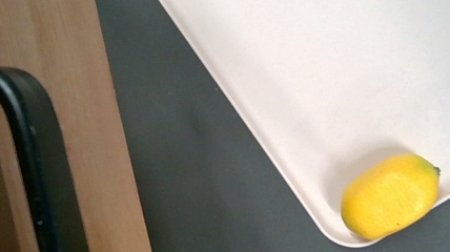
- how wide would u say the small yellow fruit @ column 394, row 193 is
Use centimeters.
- ~4.9 centimeters
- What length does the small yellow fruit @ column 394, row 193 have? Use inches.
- ~3.1 inches
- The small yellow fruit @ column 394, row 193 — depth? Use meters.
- ~0.302 meters
